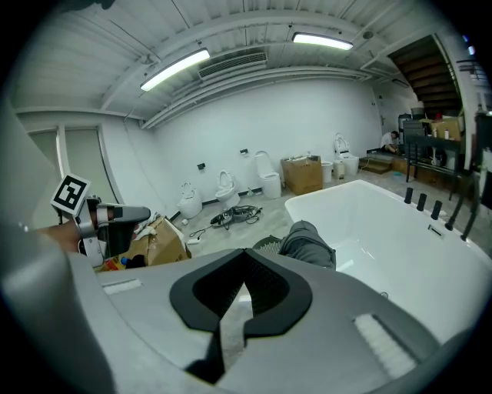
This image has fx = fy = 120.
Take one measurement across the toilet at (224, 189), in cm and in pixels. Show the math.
Real size: about 41.2 cm
Endpoints: (217, 192), (235, 186)
Size in pixels = sqrt((235 - 217)^2 + (192 - 186)^2) = 19 px
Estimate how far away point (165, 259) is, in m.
0.840
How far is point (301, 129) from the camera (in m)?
2.369
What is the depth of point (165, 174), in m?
2.734
